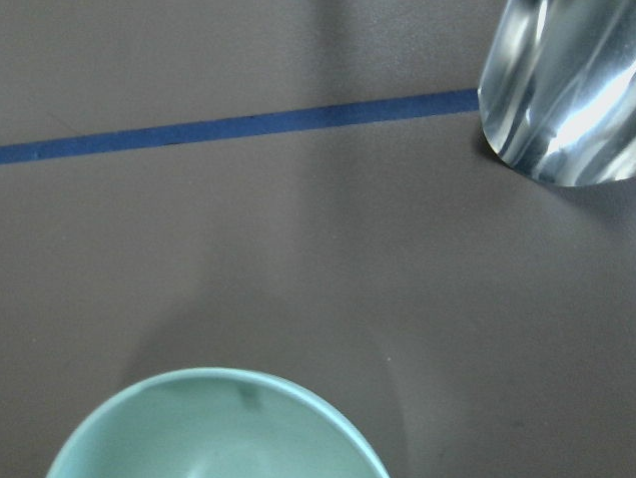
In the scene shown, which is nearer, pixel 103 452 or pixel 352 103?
pixel 103 452

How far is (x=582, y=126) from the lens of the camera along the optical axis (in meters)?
0.180

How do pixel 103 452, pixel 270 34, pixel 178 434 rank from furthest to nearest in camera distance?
pixel 270 34, pixel 178 434, pixel 103 452

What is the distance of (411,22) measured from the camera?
212 millimetres

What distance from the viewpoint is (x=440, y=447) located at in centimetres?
19.5

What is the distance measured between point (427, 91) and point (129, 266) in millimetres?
163

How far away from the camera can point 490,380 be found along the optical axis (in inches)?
7.62

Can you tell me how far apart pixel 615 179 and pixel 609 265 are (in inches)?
1.39

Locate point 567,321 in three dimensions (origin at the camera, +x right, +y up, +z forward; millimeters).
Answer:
(102, -34, 190)

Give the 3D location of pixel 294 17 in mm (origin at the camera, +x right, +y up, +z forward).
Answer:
(-11, 106, 222)

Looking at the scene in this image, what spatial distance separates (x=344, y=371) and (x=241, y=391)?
45 mm

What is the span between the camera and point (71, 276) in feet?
0.762

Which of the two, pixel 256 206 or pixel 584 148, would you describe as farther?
pixel 256 206

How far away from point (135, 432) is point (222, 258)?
0.081 m

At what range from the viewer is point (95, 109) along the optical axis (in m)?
0.237

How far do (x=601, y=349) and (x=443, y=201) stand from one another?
0.285 feet

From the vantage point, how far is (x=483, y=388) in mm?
194

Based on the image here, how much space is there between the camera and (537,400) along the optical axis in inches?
7.46

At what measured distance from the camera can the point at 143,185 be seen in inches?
9.02

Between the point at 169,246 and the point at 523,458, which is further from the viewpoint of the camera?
the point at 169,246

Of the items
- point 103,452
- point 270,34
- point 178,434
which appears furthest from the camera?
point 270,34

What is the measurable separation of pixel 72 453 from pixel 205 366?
63 millimetres

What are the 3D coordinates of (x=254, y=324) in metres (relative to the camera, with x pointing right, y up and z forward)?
(-0.029, -0.039, 0.213)
